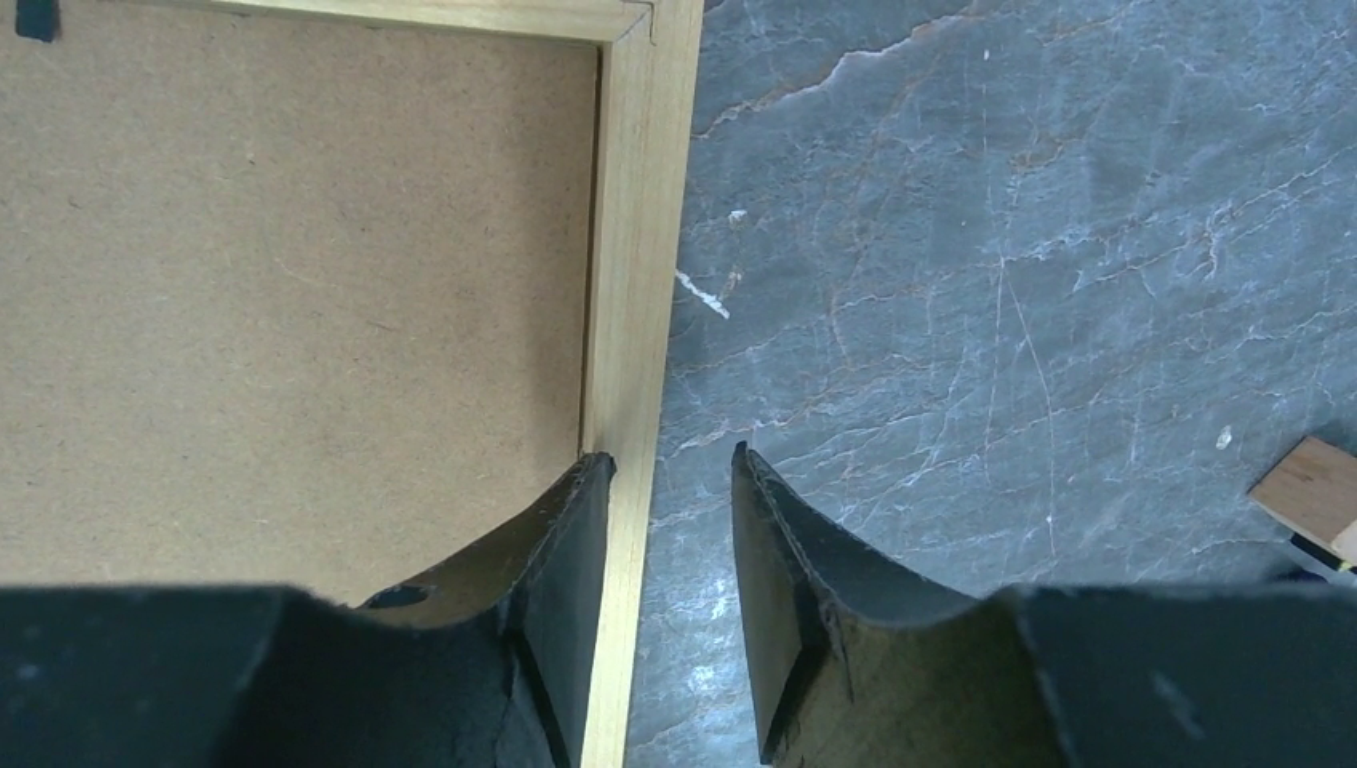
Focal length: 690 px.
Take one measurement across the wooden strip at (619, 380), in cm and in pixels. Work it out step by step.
Real span: about 1.6 cm
Opposite edges: (586, 377), (661, 385)
Span in the image = sqrt((661 - 586)^2 + (385 - 377)^2) = 75 px
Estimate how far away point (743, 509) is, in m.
0.127
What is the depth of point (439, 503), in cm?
15.5
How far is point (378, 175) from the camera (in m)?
0.119
